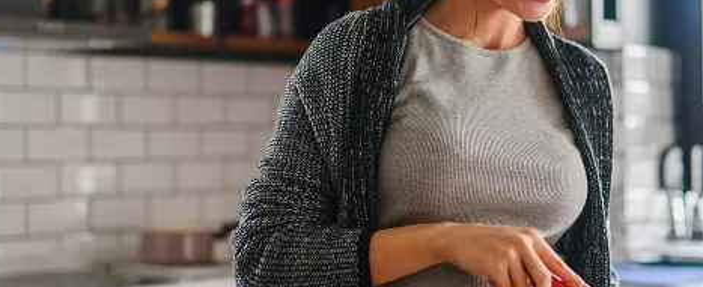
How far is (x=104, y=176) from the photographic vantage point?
3.81m

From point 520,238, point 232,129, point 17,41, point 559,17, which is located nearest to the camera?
point 520,238

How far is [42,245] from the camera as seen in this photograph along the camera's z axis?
3656 millimetres

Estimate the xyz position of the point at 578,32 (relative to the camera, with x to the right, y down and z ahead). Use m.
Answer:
(0.67, -0.33, 3.73)

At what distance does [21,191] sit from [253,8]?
0.93m

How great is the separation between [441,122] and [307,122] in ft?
0.54

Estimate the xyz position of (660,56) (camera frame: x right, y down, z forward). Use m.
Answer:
(0.96, -0.27, 3.93)

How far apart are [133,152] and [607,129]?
7.85 ft

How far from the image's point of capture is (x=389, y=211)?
1.58 meters

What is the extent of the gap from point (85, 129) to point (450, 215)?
239 cm

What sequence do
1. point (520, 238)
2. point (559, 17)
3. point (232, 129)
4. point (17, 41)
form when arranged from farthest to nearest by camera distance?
point (232, 129), point (17, 41), point (559, 17), point (520, 238)

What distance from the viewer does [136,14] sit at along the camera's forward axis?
3.82 m

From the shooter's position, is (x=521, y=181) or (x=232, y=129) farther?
(x=232, y=129)

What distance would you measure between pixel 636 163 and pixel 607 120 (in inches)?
86.3

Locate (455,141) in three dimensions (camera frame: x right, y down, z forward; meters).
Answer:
(0.13, 0.00, 1.55)

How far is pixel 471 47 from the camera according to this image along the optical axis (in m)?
1.64

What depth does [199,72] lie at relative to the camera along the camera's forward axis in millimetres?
4027

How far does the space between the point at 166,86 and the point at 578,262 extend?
2.48m

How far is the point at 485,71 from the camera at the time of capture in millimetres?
1636

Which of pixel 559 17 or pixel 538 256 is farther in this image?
pixel 559 17

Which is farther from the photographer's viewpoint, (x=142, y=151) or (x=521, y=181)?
(x=142, y=151)

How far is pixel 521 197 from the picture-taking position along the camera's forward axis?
1.56 metres

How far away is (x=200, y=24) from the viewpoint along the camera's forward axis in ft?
12.8
